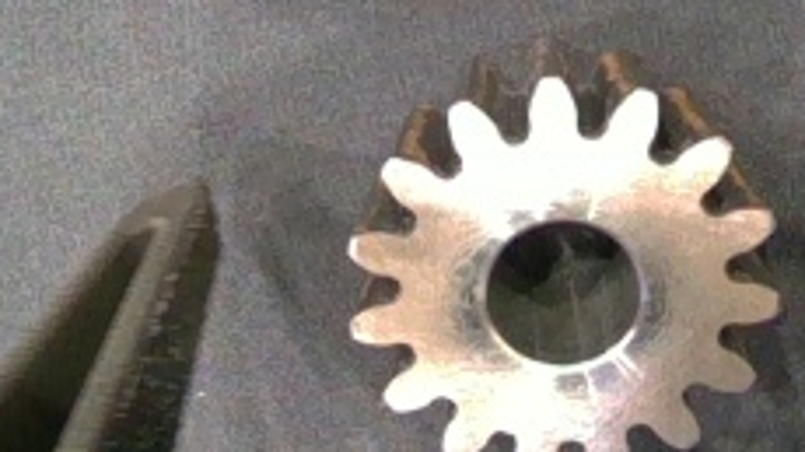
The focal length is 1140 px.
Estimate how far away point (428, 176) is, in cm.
11.0
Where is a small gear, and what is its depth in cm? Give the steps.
Position in the image: (540, 334)
Endpoints: (408, 129), (683, 388)
Size in pixels = √((683 - 408)² + (388 - 129)²) = 378 px
True size ≈ 3.9 cm
Depth = focal length × true size / size in pixels = 1140 × 3.9 / 378 = 11.8 cm
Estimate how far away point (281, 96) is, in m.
0.132
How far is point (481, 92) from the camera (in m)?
0.118
